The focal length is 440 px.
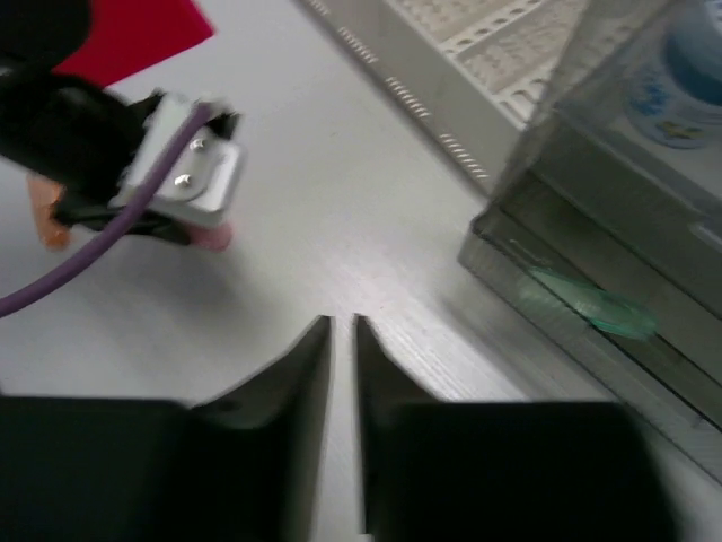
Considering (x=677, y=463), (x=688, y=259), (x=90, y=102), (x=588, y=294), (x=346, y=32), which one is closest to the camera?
(x=688, y=259)

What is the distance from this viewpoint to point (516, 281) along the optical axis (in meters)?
0.267

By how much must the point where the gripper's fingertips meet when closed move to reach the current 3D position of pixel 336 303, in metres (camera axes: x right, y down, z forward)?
(-0.013, 0.004, 0.206)

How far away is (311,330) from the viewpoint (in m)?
0.127

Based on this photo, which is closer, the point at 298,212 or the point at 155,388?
the point at 155,388

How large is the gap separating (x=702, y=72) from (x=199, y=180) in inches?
10.28

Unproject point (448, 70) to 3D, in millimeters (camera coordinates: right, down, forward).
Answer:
(66, -156, 332)

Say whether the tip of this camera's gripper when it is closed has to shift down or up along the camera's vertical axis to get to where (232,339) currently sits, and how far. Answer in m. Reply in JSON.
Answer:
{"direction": "down", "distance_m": 0.032}

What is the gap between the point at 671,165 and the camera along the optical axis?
275 mm

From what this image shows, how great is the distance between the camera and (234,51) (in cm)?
44.9

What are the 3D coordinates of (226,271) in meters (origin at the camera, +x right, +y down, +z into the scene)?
(-0.112, -0.005, 0.366)

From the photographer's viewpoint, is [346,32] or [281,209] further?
[346,32]

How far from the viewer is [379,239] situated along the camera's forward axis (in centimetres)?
37.3

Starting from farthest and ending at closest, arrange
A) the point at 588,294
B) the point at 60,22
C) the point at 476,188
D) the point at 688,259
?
the point at 476,188, the point at 588,294, the point at 688,259, the point at 60,22

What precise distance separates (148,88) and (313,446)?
18.05 inches

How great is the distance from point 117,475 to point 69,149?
0.259m

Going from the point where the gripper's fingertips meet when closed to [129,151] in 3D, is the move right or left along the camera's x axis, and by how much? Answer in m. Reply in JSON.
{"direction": "left", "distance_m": 0.128}

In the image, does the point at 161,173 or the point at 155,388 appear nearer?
the point at 161,173

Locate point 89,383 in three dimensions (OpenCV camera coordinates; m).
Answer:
(-0.209, 0.081, 0.337)

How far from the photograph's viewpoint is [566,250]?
0.310m

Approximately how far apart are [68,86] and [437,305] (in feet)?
0.904

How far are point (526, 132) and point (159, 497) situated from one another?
0.248 meters

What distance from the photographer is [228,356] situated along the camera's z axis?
1.121ft

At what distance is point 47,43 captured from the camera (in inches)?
6.80

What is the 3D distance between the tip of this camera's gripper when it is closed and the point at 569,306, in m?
0.152

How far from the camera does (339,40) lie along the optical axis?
44.2 cm

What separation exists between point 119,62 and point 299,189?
24.5cm
